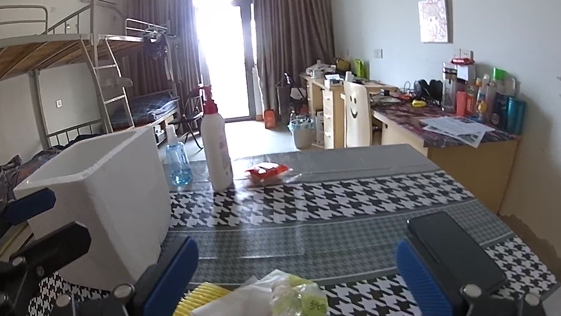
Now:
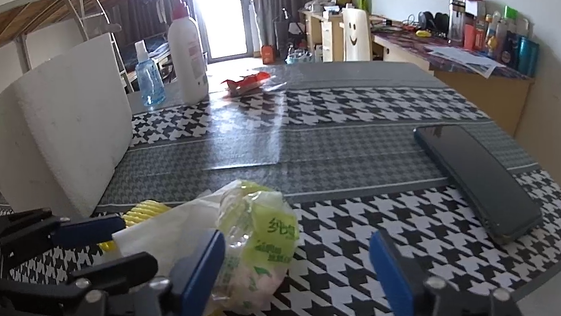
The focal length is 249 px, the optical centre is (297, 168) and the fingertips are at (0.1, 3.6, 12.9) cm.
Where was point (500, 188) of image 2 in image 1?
[472, 262]
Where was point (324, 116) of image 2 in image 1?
[336, 210]
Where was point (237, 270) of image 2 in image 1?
out of view
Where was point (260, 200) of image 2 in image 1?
[306, 291]
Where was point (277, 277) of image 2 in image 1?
out of view
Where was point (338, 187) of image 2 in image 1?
[350, 273]
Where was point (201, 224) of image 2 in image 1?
[260, 304]
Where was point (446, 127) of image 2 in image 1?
[434, 216]
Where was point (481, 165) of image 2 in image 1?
[459, 247]
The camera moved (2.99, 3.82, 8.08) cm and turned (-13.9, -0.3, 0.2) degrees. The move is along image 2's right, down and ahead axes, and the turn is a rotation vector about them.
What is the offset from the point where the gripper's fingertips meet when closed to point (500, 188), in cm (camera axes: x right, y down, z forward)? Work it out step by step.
In image 1: (472, 262)
Lens distortion: noticeable, but triangulation still works here
With the camera's turn undone = (472, 262) rotated by (13.9, 0.3, -0.2) degrees = (464, 197)
Parallax in x = 464 - 500 = -36 px
Pixels from centre = 464 - 297 = 167 px
Depth = (focal length · move right - pixels from centre · move ahead) / parallax = (249 · 2.99 - 167 · 8.08) / (-36) = (744.51 - 1349.36) / (-36) = -604.85 / (-36) = 16.8 cm
Right of the camera ≈ 18.3 cm
Down from the camera ≈ 1.8 cm
Offset = (right, down, depth) - fingertips = (18.3, 1.8, 16.8) - (0.1, 3.6, 12.9) = (18.2, -1.8, 3.9) cm
Would closing now pinch that exact spot? no
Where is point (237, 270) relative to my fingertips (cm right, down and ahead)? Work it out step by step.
In image 1: out of view, so can't triangulate
Estimated depth ≈ 11.6 cm
Right of the camera ≈ -3.0 cm
Down from the camera ≈ 5.1 cm
Offset = (right, down, depth) - fingertips = (-3.0, 5.1, 11.6) - (0.1, 3.6, 12.9) = (-3.1, 1.5, -1.3) cm
Would closing now pinch that exact spot? maybe
